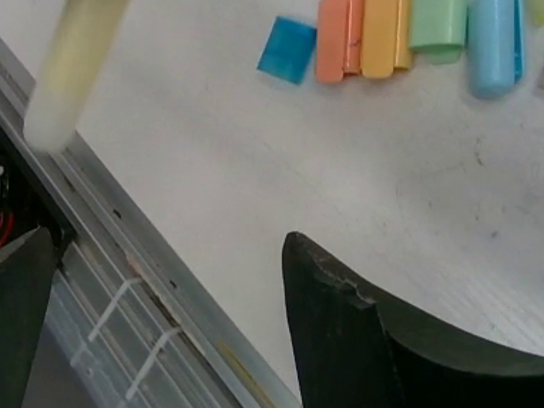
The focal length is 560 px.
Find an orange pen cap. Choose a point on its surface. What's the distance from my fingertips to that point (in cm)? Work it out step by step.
Where the fingertips would meet: pixel (166, 246), depth ≈ 14.9 cm
Orange pen cap: pixel (339, 24), depth ≈ 26.7 cm
Forward = object depth − fingertip depth = 26.7 − 14.9 = 11.8 cm
Right of the fingertips ≈ 7.8 cm
Down from the fingertips ≈ -9.3 cm
Straight-line distance = √(forward² + right² + down²) = √(11.8² + 7.8² + (-9.3)²) = 16.9 cm
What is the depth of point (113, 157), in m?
0.395
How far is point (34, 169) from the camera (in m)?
0.458
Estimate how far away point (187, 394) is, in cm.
35.5
